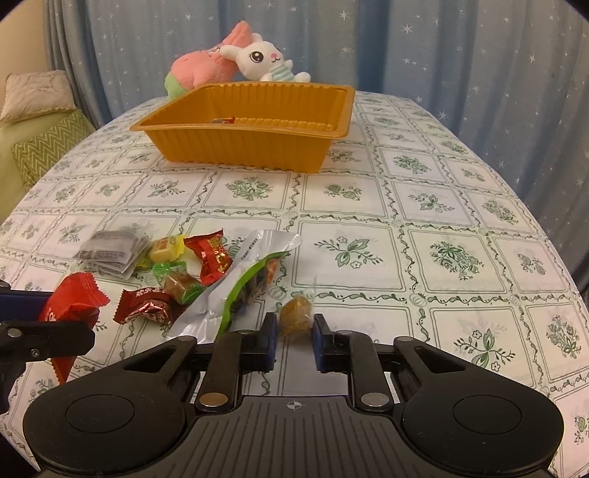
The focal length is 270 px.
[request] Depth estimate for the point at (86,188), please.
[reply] Approximately 0.305 metres
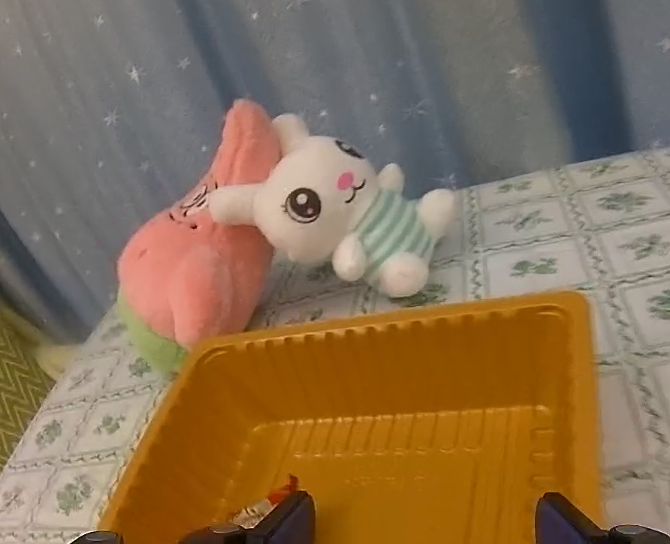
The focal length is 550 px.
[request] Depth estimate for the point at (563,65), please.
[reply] Approximately 0.578 metres
